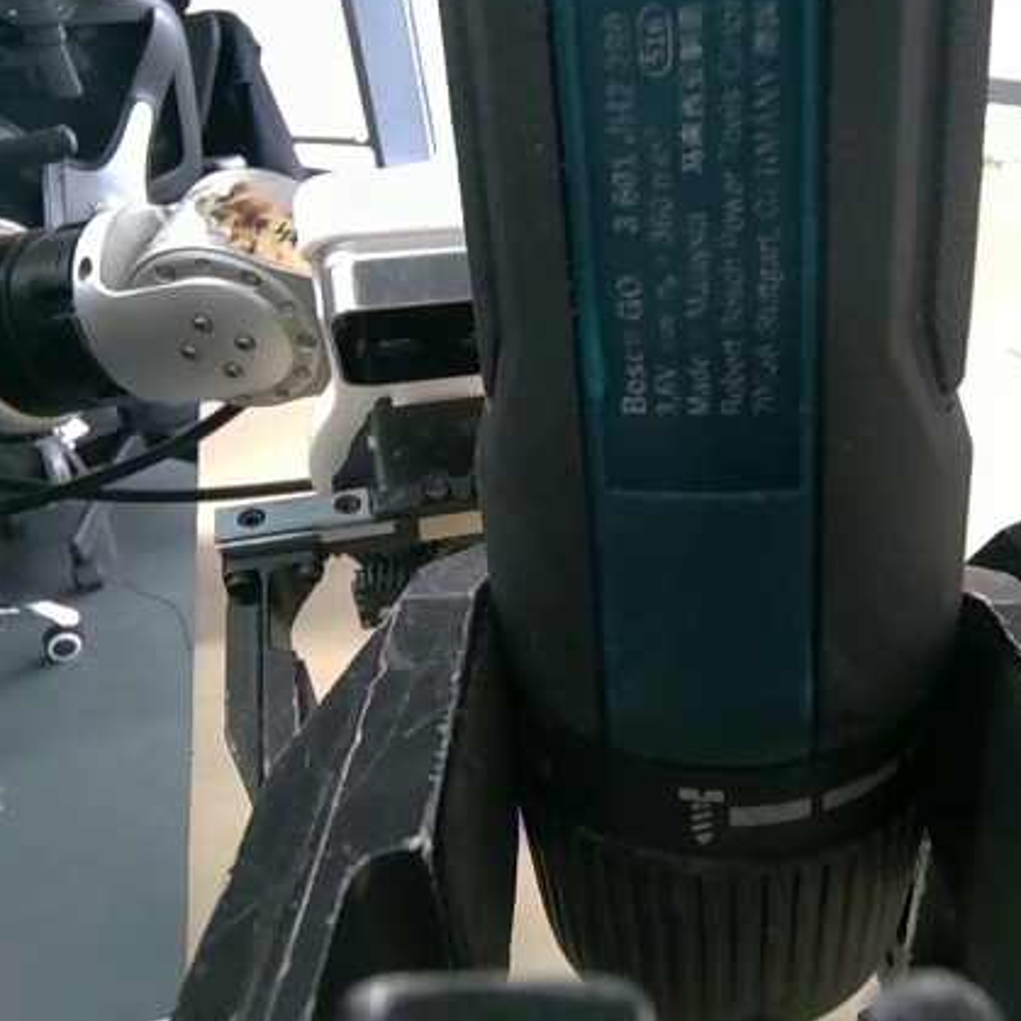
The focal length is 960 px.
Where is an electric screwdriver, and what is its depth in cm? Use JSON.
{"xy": [717, 91], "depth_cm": 5.8}
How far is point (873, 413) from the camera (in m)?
0.062
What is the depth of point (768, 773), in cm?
7.0
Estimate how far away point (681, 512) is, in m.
0.064
